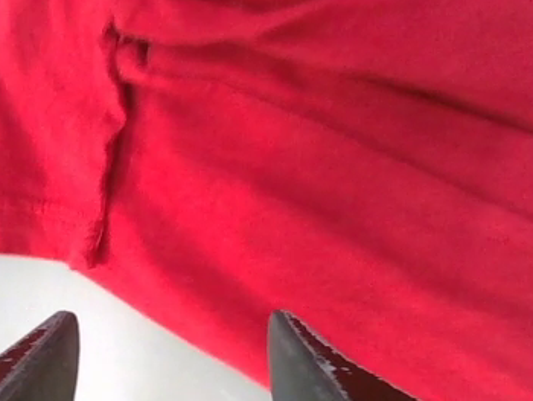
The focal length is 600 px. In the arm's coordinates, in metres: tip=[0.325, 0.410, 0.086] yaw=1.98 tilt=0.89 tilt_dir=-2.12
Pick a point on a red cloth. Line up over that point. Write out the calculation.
Red cloth: at (364, 102)
Where the gripper would land: (285, 272)
Gap right in the picture: about 0.025 m
Gap up in the picture: about 0.056 m
Picture right, in the arm's axes = (cos(yaw), sin(yaw)) = (cos(1.98), sin(1.98)) = (-0.398, 0.917)
Picture up, in the arm's axes = (-sin(yaw), cos(yaw)) = (-0.917, -0.398)
Move = gap right * picture right + gap up * picture up = 0.025 * (-0.398, 0.917) + 0.056 * (-0.917, -0.398) = (-0.061, 0.001) m
Target = tip + move = (0.325, 0.410) + (-0.061, 0.001) = (0.264, 0.411) m
Length of the move = sqrt((-0.061)^2 + 0.001^2) = 0.061 m
Lined up before the move (within 0.02 m)? 0.061 >= 0.02, so no
